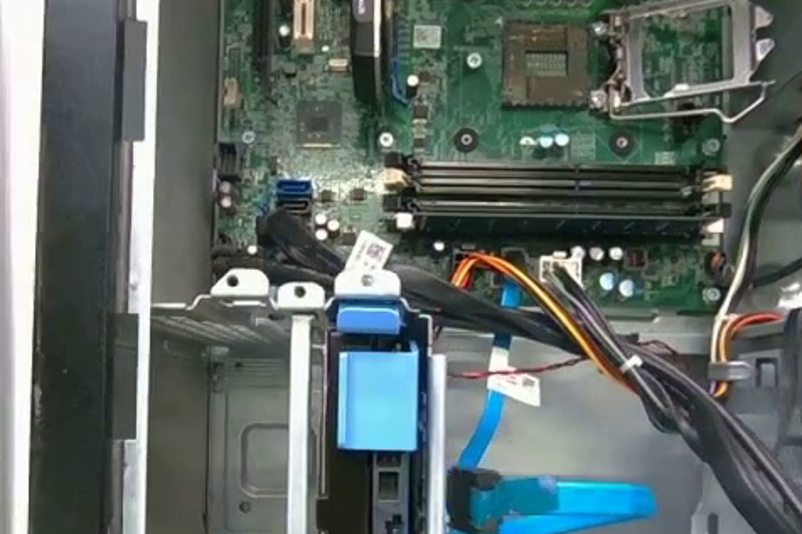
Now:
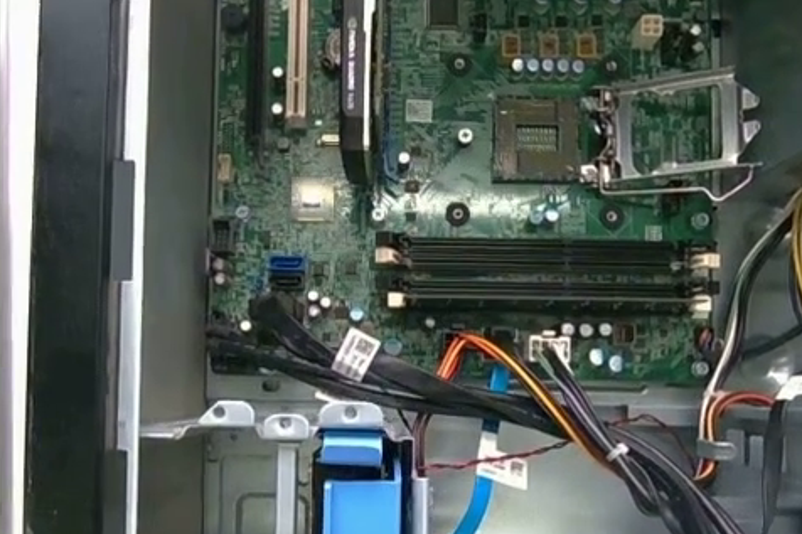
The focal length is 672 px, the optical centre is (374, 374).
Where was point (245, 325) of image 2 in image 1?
[251, 249]
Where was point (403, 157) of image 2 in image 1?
[412, 80]
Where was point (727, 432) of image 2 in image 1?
[739, 355]
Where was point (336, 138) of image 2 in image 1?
[343, 62]
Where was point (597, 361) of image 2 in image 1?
[607, 286]
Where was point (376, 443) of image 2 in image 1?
[394, 313]
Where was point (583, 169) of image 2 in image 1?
[593, 95]
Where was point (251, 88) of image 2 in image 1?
[258, 11]
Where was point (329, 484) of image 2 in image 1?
[345, 354]
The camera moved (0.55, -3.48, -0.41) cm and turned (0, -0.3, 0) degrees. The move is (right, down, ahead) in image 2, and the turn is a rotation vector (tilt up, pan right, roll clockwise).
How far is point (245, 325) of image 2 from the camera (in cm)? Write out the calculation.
Same point in image 1: (251, 249)
Lens distortion: small
With the camera's turn undone = (251, 249) rotated by (0, 0.3, 0) degrees = (255, 249)
Parallax in y = 249 - 325 = -76 px
Pixels from centre = 249 - 374 = -125 px
Depth = (focal length * move down - pixels from centre * move ahead) / parallax = (672 * (-3.48) - (-125) * (-0.41)) / (-76) = (-2338.56 - 51.25) / (-76) = -2389.81 / (-76) = 31.4 cm
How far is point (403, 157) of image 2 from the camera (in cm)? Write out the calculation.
Same point in image 1: (412, 80)
Lens distortion: small
With the camera's turn undone = (412, 80) rotated by (0, 0.3, 0) degrees = (416, 80)
Parallax in y = 80 - 157 = -77 px
Pixels from centre = 80 - 374 = -294 px
Depth = (focal length * move down - pixels from centre * move ahead) / parallax = (672 * (-3.48) - (-294) * (-0.41)) / (-77) = (-2338.56 - 120.54) / (-77) = -2459.1 / (-77) = 31.9 cm
